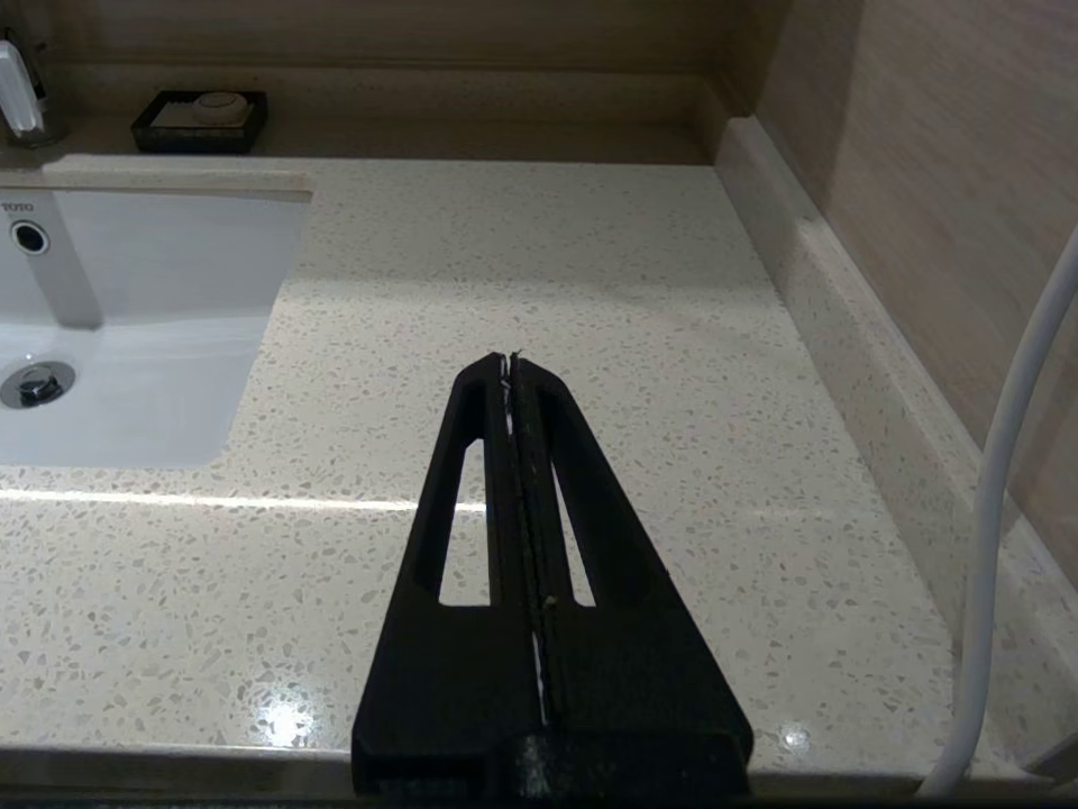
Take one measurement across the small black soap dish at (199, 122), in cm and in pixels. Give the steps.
Physical span ≈ 10.8 cm
Edges: (134, 122), (265, 122)
Apparent span = 265 − 134 = 131 px
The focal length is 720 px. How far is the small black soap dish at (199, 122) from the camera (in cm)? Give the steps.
Depth = focal length × physical span / apparent span = 720 × 10.8 / 131 = 59.4 cm
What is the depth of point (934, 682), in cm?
27.4
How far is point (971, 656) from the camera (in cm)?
26.1
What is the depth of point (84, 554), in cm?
30.6
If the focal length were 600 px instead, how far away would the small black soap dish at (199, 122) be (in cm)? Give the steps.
Depth = focal length × physical span / apparent span = 600 × 10.8 / 131 = 49.5 cm
